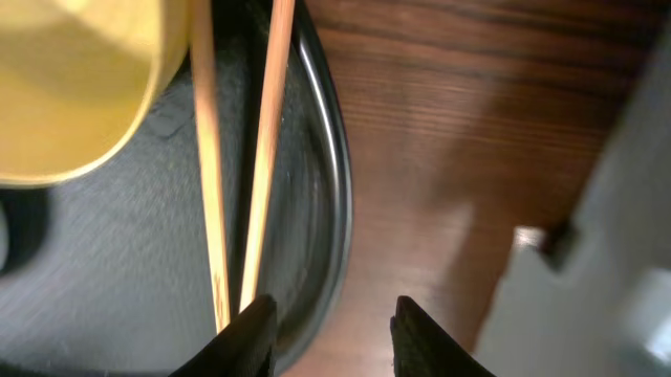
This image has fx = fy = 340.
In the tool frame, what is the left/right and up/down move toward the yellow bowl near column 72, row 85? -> 9.7 centimeters left, 5.4 centimeters up.
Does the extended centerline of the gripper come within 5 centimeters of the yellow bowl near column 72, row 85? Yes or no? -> no
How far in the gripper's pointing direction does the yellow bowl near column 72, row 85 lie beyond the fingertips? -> 5.7 centimeters forward.
